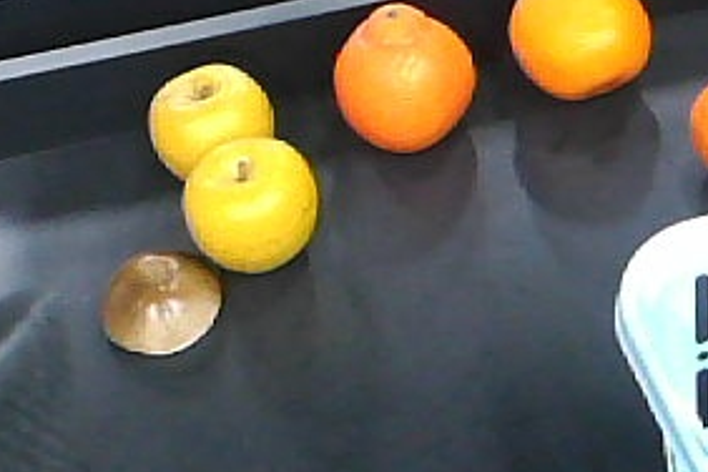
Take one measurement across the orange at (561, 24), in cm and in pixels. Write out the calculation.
Actual size ≈ 9.2 cm
Edge pixels: (515, 1), (643, 65)
Size in pixels = √((643 − 515)² + (65 − 1)²) = 143 px
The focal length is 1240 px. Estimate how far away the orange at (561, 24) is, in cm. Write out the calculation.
Distance = focal length × actual size ÷ size in pixels = 1240 × 9.2 ÷ 143 = 79.8 cm
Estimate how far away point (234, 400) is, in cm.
68.5
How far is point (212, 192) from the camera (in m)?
0.727
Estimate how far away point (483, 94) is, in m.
0.858
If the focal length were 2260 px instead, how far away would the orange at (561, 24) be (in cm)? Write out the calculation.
Distance = focal length × actual size ÷ size in pixels = 2260 × 9.2 ÷ 143 = 145.4 cm
